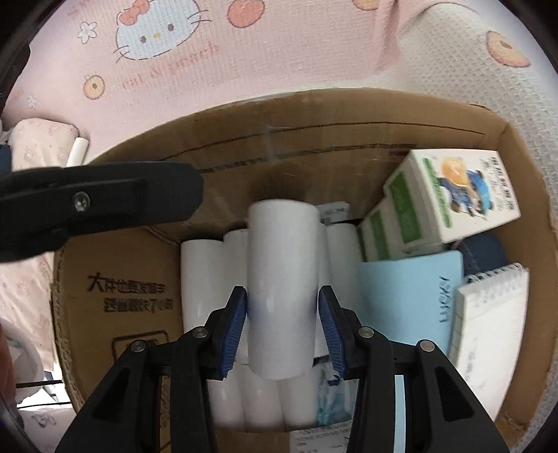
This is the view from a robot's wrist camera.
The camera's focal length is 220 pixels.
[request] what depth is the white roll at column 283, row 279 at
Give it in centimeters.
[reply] Roughly 10.4 centimeters.
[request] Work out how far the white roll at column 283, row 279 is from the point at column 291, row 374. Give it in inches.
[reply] ~2.2 inches
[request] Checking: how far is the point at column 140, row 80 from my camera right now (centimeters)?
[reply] Maybe 28.5 centimeters.
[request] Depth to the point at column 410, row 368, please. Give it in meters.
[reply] Estimated at 0.058 meters.
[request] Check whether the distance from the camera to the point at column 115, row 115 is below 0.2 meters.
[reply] No
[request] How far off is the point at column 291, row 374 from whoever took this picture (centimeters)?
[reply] It's roughly 10.1 centimeters from the lens.
